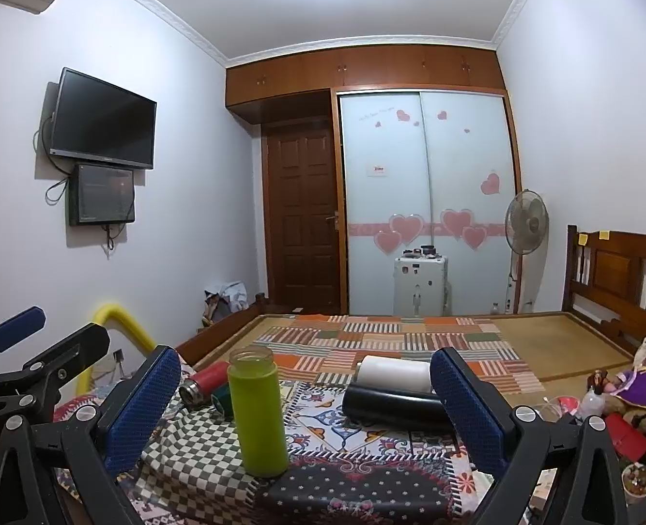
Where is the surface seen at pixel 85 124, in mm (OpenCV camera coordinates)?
(-1059, -637, 927)

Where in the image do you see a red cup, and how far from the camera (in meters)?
(204, 383), 0.492 meters

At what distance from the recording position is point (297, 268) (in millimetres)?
3140

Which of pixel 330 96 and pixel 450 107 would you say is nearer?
pixel 450 107

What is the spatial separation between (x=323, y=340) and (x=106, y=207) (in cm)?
120.4

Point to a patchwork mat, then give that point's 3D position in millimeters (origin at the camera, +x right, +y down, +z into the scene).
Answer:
(390, 339), at (301, 337, 1275)

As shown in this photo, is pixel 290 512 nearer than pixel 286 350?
Yes

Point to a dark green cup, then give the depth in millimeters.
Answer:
(224, 400), 443 millimeters

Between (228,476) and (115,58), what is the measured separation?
1898mm

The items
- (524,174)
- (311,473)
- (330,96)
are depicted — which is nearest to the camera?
(311,473)

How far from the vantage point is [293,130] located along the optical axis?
295.5 cm

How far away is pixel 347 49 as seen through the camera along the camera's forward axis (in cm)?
211.3

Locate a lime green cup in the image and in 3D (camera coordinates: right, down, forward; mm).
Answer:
(258,414), at (-72, 173, 304)

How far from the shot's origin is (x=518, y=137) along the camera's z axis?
1917 mm

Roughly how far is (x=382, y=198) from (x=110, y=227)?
6.232 feet

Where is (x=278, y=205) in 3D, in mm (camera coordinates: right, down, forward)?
(-462, -605, 3094)

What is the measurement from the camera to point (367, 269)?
239.3cm

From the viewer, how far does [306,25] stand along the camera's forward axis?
6.054ft

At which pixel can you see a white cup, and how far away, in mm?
[393,371], 479 mm

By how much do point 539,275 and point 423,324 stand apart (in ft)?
3.802

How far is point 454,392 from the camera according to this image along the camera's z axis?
97mm

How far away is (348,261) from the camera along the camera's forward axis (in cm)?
241.8

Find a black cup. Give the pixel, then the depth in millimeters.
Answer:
(393, 407), 411 millimeters
